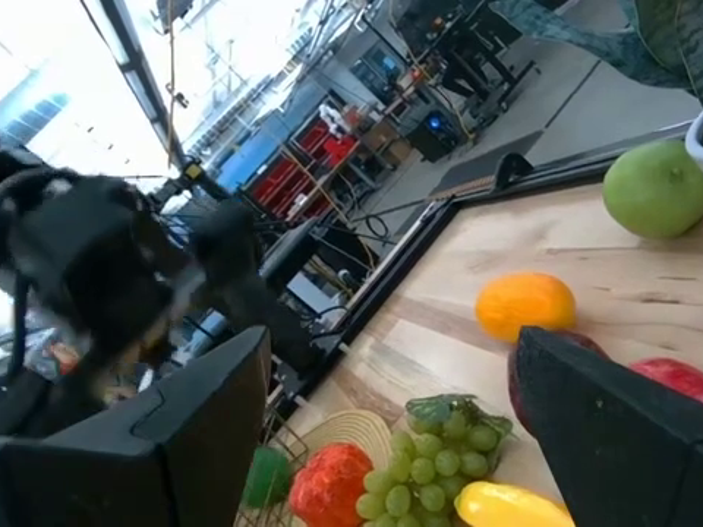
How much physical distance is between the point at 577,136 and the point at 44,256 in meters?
3.40

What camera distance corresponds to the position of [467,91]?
4.73m

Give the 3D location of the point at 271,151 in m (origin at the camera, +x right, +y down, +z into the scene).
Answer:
(-0.833, -1.167, 4.982)

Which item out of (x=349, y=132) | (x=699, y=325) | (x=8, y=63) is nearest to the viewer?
(x=699, y=325)

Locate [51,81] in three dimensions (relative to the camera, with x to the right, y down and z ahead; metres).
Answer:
(-2.168, -1.319, 3.427)

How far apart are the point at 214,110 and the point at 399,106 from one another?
1894mm

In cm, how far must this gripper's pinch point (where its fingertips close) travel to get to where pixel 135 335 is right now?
20.0

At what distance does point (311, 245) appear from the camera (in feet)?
4.08

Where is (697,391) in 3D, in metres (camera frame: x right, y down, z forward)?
(0.139, 0.051, 0.188)

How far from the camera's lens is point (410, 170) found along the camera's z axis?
548.5cm

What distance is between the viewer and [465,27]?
451.8 cm

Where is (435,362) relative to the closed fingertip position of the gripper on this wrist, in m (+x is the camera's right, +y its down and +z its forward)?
(0.080, 0.088, 0.404)

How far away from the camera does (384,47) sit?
5040 millimetres

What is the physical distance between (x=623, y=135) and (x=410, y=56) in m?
2.77

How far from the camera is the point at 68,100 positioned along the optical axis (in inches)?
139.17

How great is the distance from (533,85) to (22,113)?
4469mm

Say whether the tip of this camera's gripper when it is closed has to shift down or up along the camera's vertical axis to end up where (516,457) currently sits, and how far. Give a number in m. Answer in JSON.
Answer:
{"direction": "down", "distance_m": 0.117}

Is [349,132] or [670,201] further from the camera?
[349,132]

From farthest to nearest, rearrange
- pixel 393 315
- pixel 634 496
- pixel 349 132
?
pixel 349 132 → pixel 393 315 → pixel 634 496

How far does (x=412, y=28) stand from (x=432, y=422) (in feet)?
16.14

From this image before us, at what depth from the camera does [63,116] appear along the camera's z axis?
3545 mm

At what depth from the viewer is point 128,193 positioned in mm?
247

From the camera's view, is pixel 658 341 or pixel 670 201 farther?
pixel 670 201

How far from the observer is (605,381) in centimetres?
7.7

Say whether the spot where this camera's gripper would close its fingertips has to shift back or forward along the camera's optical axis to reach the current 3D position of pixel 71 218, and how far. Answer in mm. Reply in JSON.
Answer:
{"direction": "forward", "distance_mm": 117}

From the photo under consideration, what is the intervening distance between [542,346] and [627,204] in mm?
312

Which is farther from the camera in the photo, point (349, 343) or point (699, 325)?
point (349, 343)
